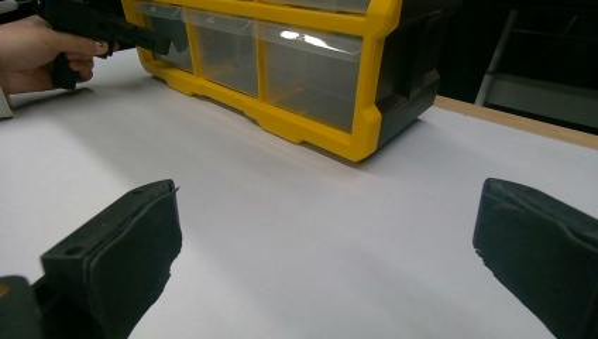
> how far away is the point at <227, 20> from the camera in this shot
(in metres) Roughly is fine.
about 0.30 metres
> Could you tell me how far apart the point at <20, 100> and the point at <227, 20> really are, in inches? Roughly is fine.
about 12 inches
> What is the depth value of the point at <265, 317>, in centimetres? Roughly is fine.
about 16 centimetres
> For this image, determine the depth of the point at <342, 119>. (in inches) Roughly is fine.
about 11 inches
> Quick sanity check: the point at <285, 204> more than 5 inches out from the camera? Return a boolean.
true
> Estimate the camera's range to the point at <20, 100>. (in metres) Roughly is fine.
about 0.38 metres
